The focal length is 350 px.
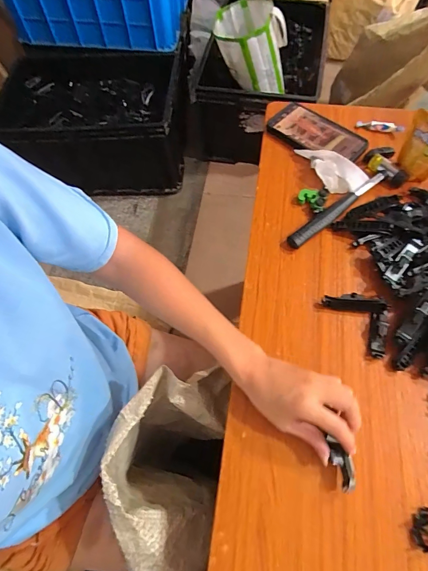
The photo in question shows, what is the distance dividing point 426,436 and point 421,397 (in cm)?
4.2

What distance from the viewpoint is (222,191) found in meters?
1.392

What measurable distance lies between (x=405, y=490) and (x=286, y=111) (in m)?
0.583

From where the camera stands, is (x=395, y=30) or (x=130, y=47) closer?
(x=395, y=30)

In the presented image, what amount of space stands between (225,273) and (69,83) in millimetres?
1004

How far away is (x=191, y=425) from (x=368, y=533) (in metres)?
0.323

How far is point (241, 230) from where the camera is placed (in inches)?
51.48

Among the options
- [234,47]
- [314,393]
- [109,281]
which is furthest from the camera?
[234,47]

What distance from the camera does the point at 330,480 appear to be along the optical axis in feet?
1.201

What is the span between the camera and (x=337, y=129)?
58.4cm

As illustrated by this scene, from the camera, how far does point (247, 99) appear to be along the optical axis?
1.173m

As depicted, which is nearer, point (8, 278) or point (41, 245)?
point (8, 278)

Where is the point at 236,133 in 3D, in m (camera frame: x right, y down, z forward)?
(0.089, -0.585, 1.329)

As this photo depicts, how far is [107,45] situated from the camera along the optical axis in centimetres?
136.5

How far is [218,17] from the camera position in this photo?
111.4cm

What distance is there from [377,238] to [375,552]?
14.10 inches

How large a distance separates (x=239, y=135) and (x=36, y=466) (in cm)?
127.3

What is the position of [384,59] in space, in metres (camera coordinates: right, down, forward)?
(0.606, -0.802, 1.194)

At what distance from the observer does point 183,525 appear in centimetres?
43.5

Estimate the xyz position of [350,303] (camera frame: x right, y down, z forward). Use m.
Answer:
(0.174, 0.022, 0.438)

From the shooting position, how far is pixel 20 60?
4.629ft

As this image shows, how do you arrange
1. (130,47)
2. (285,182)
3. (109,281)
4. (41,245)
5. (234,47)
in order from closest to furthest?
(41,245) < (109,281) < (285,182) < (234,47) < (130,47)

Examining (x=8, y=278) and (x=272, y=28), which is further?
(x=272, y=28)
